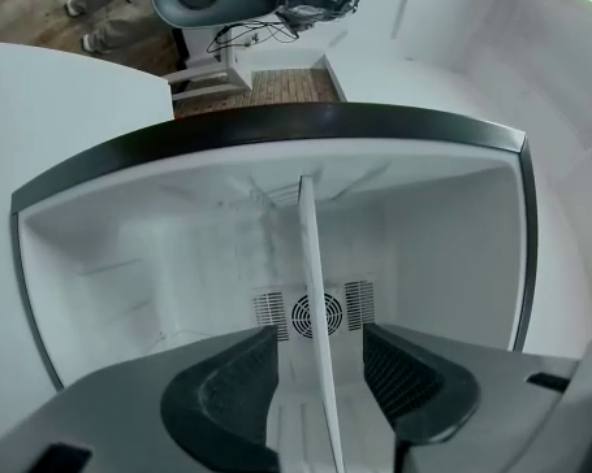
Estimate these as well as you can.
Question: how far away is the surface at column 173, row 74 from the camera in this shot
Answer: ~88.4 cm.

Question: Of the surface at column 405, row 307 and the surface at column 383, row 164, which is a longer way from the camera?
Answer: The surface at column 405, row 307.

Question: I need to know if the surface at column 383, row 298 is closer than 20 cm to the camera. Yes or no?
Answer: No.

Question: Out of the surface at column 437, row 140 and the surface at column 461, row 187, which one is the farther away?
Answer: The surface at column 461, row 187.

Question: Next, the distance between the surface at column 461, row 187 and the surface at column 366, row 94.
Answer: ~137.8 cm.

Question: Estimate depth: the surface at column 366, row 94.
Answer: ~110.0 cm.

Question: Estimate, in the real 3D scene, the distance from the surface at column 437, row 140 to the surface at column 383, row 298.
Answer: ~27.5 cm.

